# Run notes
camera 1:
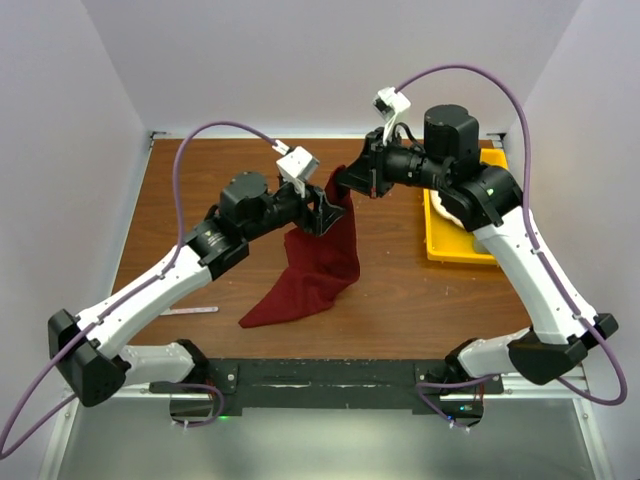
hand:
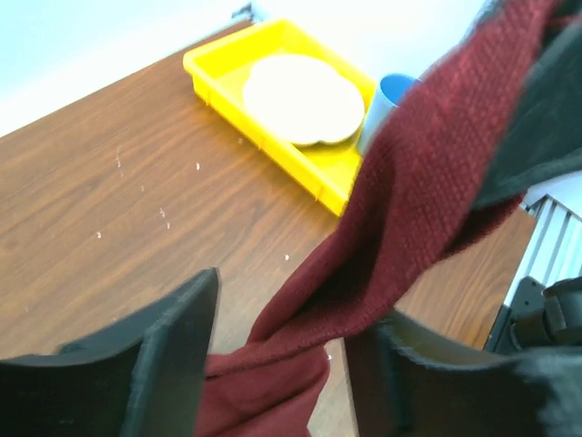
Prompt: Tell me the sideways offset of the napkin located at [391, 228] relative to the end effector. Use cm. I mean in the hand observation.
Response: right: 2.5 cm

